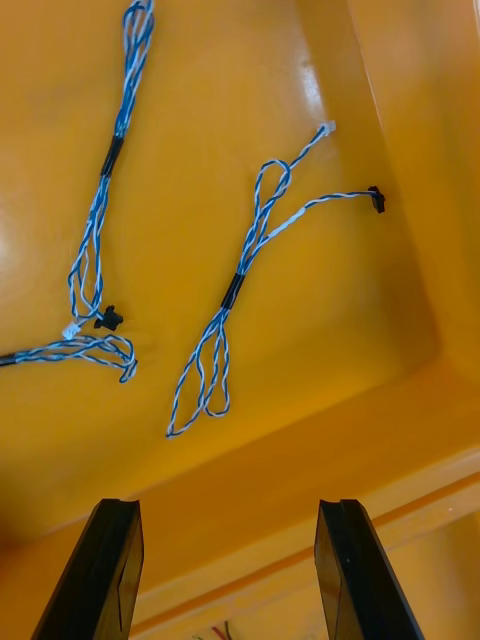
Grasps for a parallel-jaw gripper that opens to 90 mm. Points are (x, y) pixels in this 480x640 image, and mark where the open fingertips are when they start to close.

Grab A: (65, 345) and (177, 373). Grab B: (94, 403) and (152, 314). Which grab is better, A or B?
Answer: A

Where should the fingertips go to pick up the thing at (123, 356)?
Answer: [[85, 353], [158, 366]]

